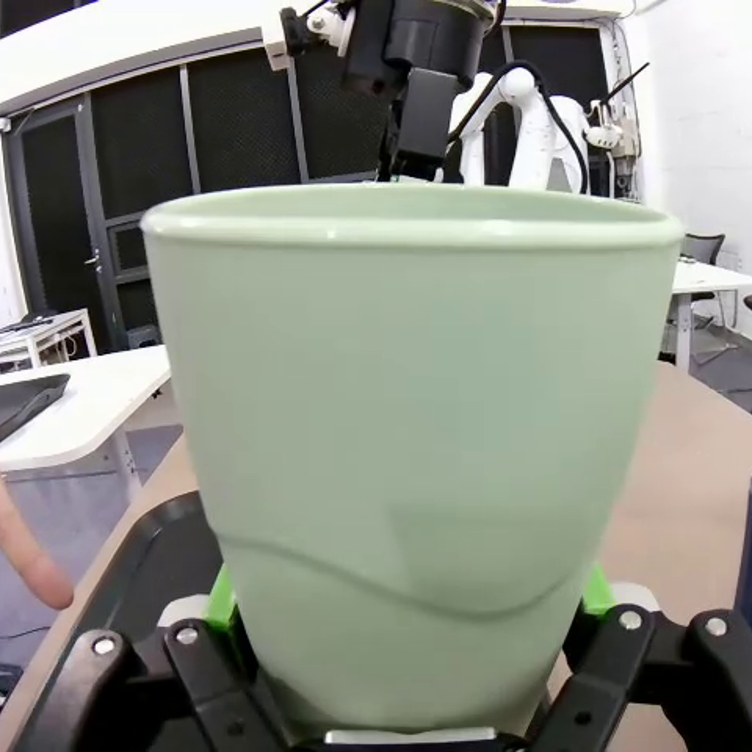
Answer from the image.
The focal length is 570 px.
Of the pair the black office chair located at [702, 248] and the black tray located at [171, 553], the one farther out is the black office chair.
